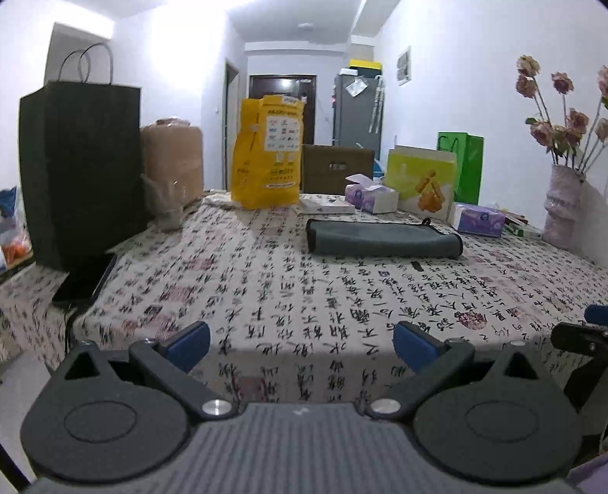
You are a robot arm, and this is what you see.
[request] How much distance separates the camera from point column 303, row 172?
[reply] Estimated at 1533 millimetres.
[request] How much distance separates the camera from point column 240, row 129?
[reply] Estimated at 742 millimetres.
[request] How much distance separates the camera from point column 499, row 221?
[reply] Estimated at 624 millimetres.
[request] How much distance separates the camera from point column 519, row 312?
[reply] Estimated at 317 millimetres.
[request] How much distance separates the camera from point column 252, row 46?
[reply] Estimated at 4068 millimetres.
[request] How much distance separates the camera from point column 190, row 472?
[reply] Estimated at 36 millimetres.
